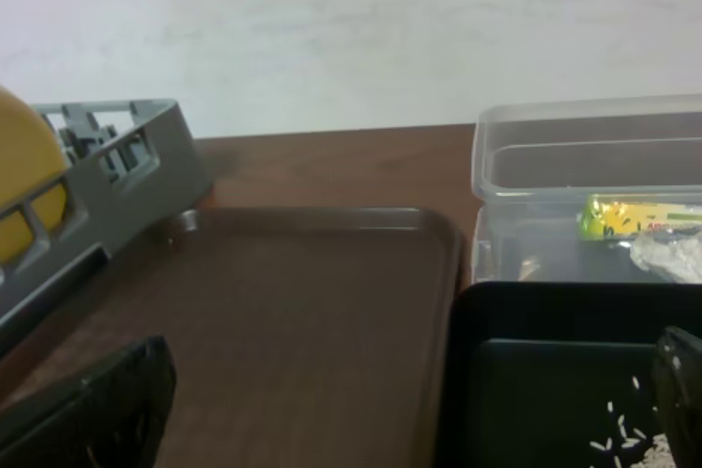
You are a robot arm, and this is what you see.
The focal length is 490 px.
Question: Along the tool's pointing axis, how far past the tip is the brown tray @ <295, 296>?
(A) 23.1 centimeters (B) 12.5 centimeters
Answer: A

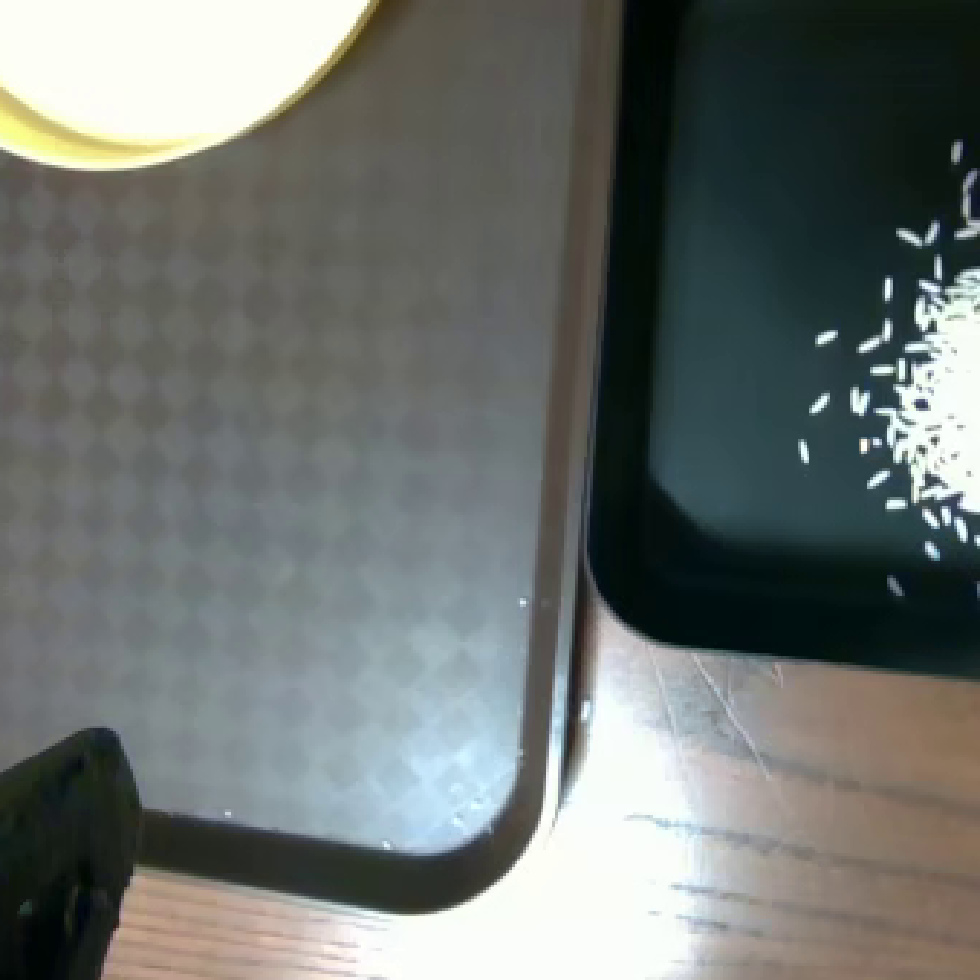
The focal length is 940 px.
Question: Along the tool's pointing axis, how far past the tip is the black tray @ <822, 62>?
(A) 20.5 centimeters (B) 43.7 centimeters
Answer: A

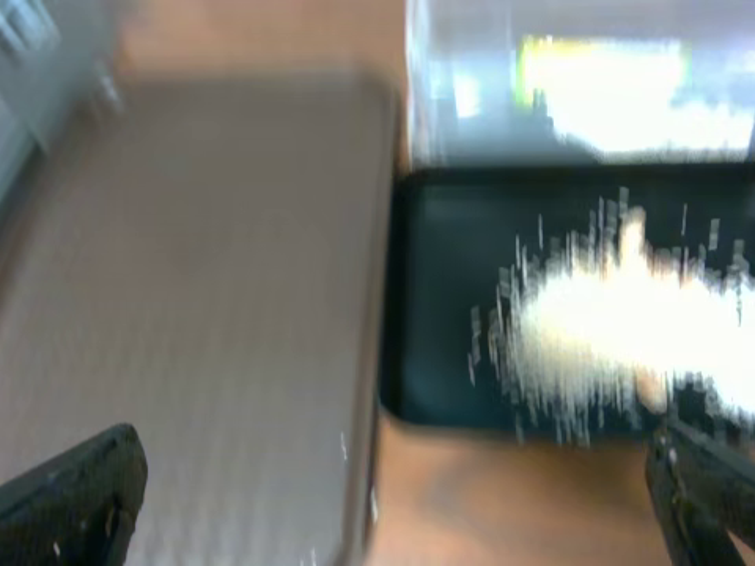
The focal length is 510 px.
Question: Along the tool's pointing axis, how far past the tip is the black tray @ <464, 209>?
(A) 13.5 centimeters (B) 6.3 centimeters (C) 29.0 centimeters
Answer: C

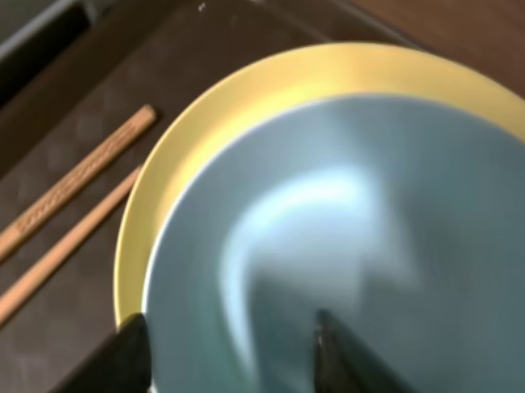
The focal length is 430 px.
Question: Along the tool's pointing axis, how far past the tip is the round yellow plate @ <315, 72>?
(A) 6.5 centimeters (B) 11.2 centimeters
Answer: B

